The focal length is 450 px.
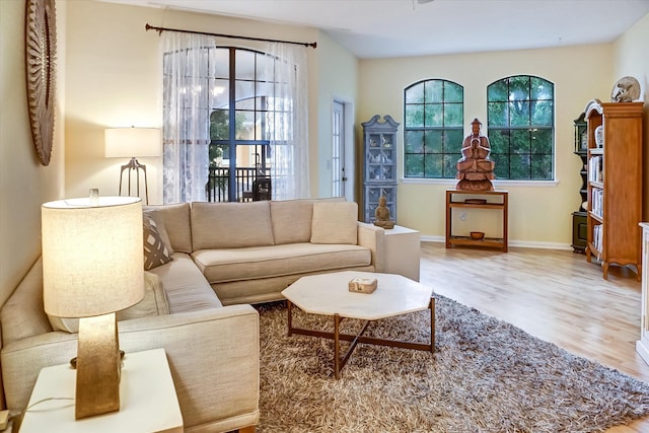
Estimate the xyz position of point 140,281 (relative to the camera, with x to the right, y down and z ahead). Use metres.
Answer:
(-0.54, 0.19, 1.32)

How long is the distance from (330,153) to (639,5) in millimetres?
3584

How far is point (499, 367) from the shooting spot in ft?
8.29

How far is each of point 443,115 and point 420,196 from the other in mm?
1259

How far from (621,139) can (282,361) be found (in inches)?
167

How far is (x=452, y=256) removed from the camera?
5844 millimetres

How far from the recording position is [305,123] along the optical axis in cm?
536

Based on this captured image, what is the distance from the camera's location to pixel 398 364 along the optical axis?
2.59 m

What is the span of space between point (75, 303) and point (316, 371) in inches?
62.0

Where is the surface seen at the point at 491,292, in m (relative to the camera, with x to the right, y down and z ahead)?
(1.54, 0.70, 4.16)

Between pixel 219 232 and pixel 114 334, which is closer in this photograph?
pixel 114 334

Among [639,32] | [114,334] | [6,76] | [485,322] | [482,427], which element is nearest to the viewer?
[114,334]

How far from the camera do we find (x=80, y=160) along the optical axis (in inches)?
174

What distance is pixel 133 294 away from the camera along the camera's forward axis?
1.28 metres

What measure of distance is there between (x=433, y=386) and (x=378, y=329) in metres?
0.81

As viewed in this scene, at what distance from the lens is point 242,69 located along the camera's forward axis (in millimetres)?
5180

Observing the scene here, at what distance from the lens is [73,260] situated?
3.88ft

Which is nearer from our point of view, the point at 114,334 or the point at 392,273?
the point at 114,334

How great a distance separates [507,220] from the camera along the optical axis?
6211 mm

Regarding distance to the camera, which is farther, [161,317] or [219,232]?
[219,232]

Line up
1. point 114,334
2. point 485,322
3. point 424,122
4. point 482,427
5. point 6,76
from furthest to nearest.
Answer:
point 424,122 → point 485,322 → point 482,427 → point 6,76 → point 114,334

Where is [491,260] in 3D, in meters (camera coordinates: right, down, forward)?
(2.08, 0.54, 5.61)

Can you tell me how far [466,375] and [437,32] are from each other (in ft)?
14.4
